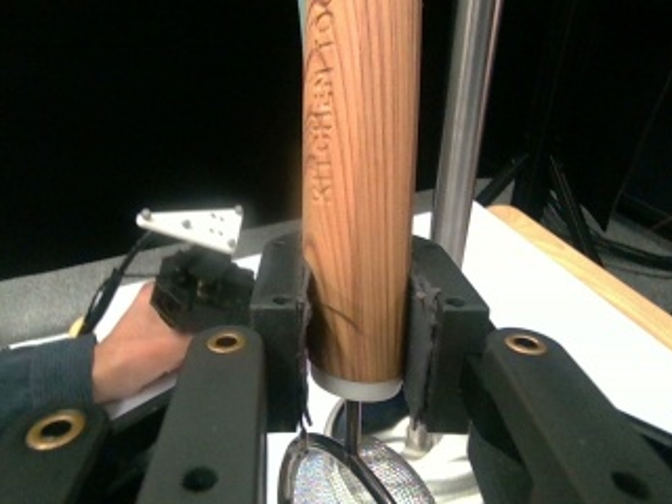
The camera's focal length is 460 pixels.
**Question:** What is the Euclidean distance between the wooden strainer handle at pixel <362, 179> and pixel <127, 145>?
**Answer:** It comes to 47.0 in.

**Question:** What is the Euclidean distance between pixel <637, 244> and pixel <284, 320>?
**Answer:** It comes to 69.6 in.

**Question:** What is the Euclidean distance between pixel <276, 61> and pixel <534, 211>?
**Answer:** It comes to 39.1 in.

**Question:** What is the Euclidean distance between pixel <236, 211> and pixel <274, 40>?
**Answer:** It comes to 34.9 in.

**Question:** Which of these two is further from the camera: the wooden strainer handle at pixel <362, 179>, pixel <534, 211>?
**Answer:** Pixel <534, 211> is farther.

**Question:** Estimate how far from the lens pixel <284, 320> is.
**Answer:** About 3.0 in.

